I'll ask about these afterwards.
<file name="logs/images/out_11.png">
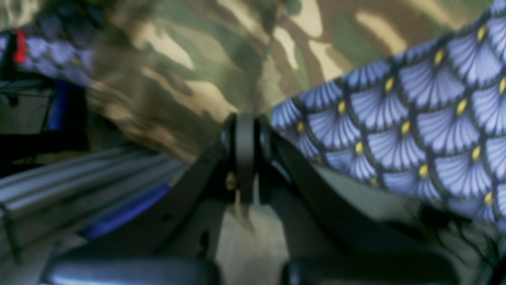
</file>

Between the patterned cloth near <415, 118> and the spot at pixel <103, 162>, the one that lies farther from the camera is the spot at pixel <103, 162>.
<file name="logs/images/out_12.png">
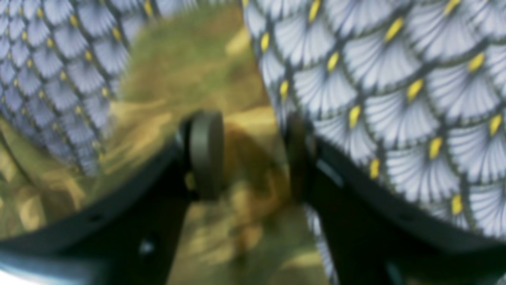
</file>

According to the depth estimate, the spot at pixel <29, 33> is 15 cm from the camera.
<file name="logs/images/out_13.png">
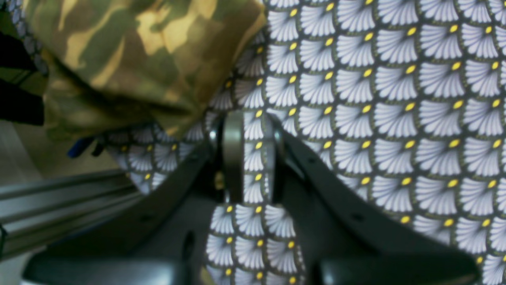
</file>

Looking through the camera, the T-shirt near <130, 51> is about 15 cm away.
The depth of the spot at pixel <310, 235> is 8 cm.
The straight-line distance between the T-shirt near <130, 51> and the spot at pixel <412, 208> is 23 cm.
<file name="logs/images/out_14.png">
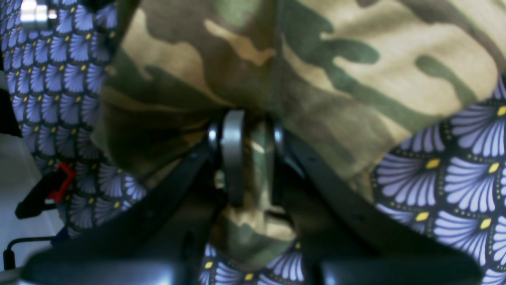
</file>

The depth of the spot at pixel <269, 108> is 11 cm.
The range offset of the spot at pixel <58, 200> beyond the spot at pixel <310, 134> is 8 cm.
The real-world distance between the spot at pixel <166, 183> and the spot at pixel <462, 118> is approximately 13 cm.
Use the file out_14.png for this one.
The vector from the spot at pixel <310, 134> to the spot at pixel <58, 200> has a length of 22 cm.
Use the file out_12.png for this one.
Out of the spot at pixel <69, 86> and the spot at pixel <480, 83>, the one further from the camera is the spot at pixel <69, 86>.
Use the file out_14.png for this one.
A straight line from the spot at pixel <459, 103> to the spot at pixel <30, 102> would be 33 cm long.
